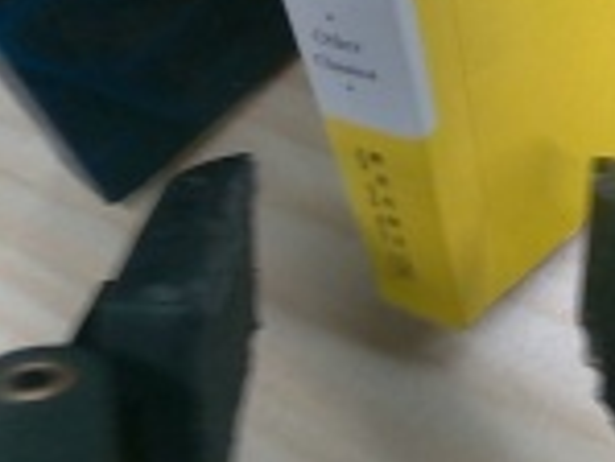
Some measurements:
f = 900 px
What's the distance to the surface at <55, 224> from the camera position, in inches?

Around 5.6 in.

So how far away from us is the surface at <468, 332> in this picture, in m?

Its depth is about 0.135 m.

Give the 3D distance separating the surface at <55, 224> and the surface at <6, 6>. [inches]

Approximately 1.8 in.

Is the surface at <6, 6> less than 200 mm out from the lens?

yes

